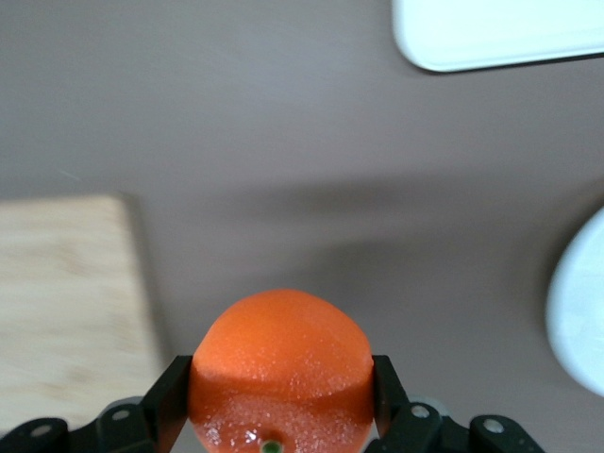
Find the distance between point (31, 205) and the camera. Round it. Approximately 32 cm.
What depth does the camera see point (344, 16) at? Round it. Approximately 28 cm.
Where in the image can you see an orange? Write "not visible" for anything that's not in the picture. (280, 362)
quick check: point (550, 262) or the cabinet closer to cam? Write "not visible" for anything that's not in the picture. not visible
